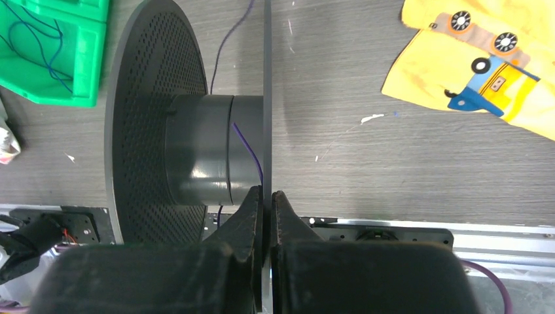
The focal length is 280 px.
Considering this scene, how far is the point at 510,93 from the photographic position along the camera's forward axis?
298 mm

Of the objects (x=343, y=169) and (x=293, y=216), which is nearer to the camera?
(x=293, y=216)

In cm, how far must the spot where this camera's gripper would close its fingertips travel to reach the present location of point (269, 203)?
3.5

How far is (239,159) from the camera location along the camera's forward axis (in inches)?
6.46

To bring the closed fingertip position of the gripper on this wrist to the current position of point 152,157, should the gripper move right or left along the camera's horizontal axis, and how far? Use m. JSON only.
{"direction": "left", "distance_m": 0.060}

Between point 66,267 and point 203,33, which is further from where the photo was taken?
point 203,33

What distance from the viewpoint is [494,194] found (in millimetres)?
361

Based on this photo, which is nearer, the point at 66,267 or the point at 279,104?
the point at 66,267

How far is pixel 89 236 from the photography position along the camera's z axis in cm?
54.4

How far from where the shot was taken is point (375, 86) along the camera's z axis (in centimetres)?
34.1

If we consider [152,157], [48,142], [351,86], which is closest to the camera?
[152,157]

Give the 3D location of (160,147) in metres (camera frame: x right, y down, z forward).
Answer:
(-0.062, -0.007, 0.155)

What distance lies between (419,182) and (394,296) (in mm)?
389

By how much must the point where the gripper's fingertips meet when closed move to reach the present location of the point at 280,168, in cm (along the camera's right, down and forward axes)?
(1.2, -0.6, 26.2)

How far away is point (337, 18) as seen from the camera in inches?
12.62

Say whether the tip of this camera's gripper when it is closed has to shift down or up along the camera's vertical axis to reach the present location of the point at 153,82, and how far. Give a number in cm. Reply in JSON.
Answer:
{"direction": "up", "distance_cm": 5.9}

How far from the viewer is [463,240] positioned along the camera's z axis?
394 millimetres

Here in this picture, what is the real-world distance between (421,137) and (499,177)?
11.1 cm

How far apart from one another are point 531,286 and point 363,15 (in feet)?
1.44

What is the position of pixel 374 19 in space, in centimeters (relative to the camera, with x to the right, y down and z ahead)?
(11.2, -15.7, 31.3)

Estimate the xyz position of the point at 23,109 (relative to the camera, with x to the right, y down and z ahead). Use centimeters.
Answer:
(-42.2, -8.6, 47.1)

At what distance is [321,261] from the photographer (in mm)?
34

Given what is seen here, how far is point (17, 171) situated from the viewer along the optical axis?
1.747 ft

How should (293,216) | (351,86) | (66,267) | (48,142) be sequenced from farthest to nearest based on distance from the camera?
(48,142), (351,86), (293,216), (66,267)

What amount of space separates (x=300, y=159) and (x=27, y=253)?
48.8 centimetres

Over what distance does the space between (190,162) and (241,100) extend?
0.05 metres

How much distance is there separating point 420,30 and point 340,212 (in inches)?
9.99
